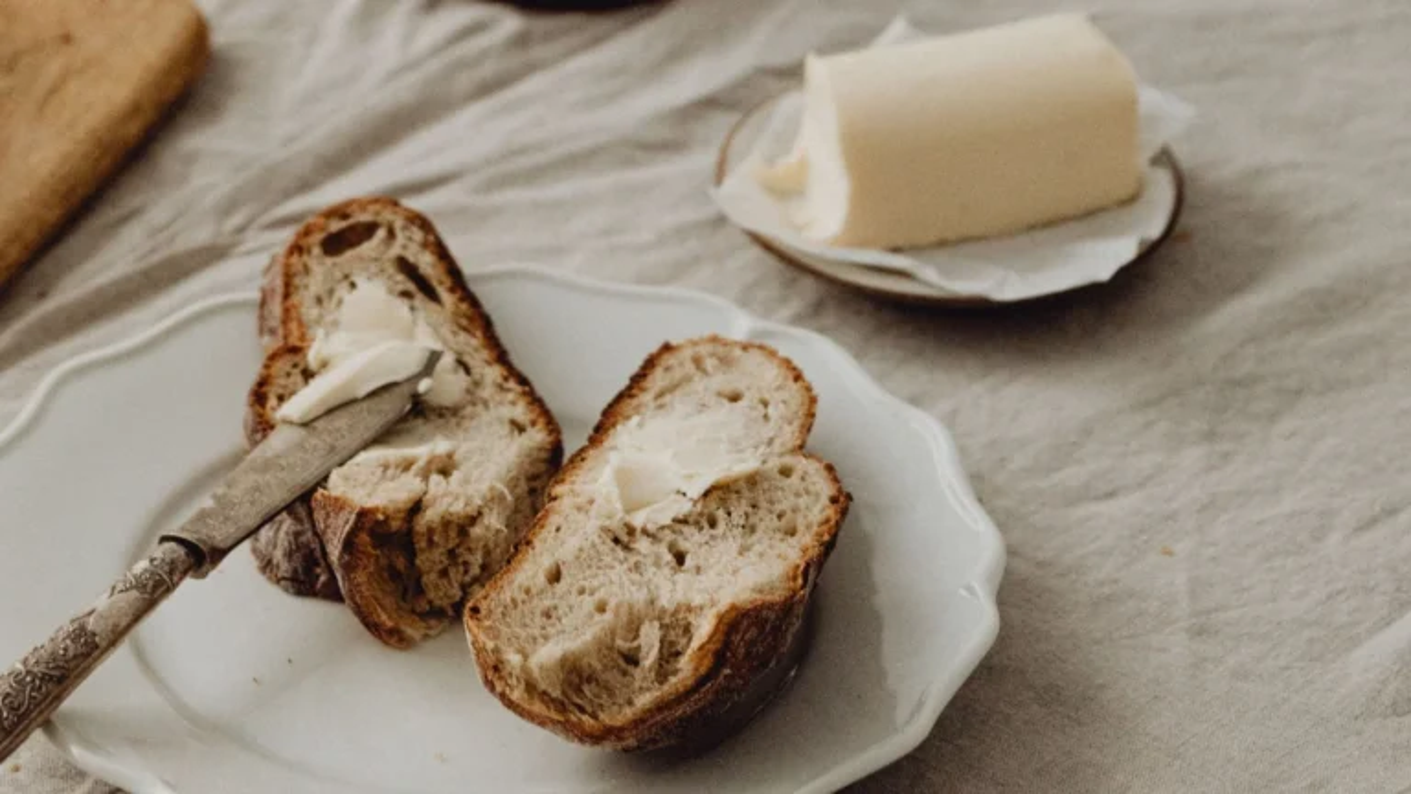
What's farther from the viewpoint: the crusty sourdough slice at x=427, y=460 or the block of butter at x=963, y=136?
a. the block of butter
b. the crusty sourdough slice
a.
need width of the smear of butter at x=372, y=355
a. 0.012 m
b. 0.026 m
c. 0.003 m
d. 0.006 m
b.
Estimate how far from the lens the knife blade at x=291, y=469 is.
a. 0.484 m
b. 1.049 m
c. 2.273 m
a.
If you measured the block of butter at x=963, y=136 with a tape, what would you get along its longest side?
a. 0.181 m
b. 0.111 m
b.
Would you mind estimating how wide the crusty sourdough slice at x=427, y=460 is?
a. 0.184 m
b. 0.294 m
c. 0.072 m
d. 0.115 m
c.
